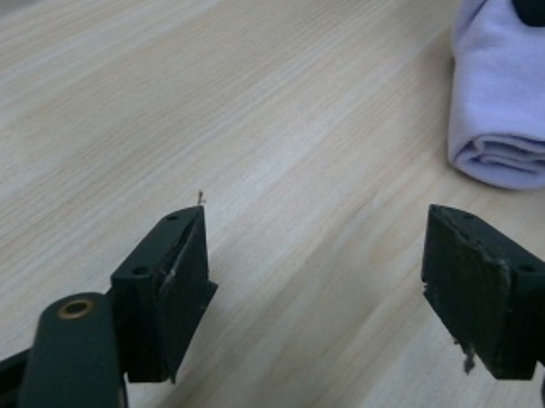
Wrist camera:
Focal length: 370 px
Q: Q: distance between the spot at pixel 326,371 and the spot at pixel 195,383, in cm? Roughly is fine.
A: About 4 centimetres apart.
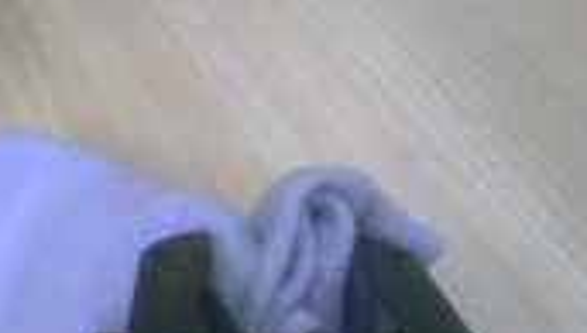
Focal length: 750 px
Q: Q: distance between the spot at pixel 489,8 and the spot at pixel 410,228, in cm? Roughly is fine.
A: About 7 centimetres apart.
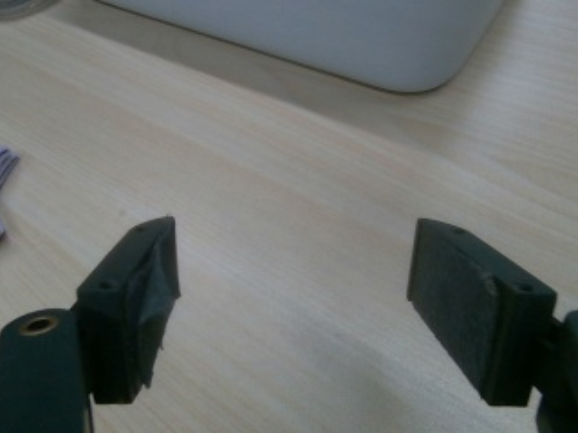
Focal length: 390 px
Q: Q: distance between the spot at pixel 87,159 and the spot at pixel 333,314, in cm? Roughly is fine.
A: About 15 centimetres apart.
